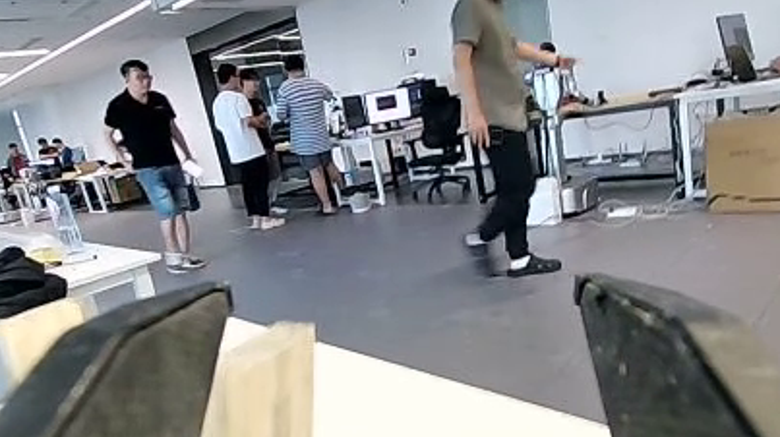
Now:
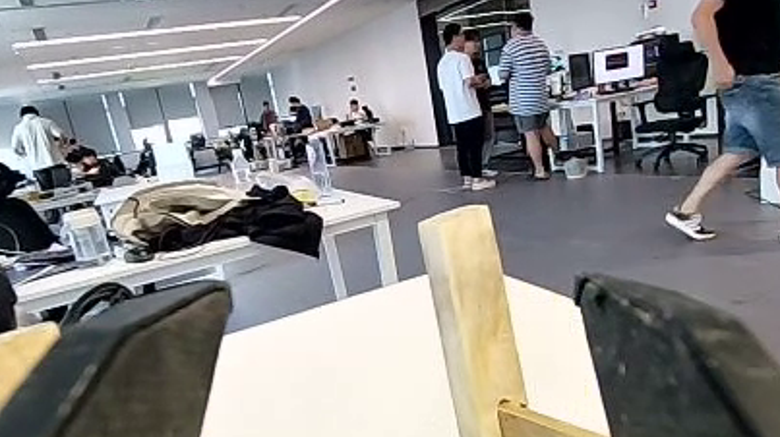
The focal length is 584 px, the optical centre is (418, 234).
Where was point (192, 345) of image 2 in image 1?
on the gripper
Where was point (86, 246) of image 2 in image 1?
out of view
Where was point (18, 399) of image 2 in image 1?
on the gripper
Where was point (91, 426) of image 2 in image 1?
on the gripper
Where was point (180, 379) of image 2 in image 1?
on the gripper
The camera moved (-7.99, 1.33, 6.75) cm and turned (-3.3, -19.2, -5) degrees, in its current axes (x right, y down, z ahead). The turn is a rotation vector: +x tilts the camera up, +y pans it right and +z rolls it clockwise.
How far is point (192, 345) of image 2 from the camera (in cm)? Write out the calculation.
Same point in image 1: it moves with the camera, so can't triangulate
Estimated depth ~ 8.4 cm
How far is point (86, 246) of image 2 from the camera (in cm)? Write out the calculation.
Same point in image 1: out of view, so can't triangulate
Estimated depth ~ 134.2 cm
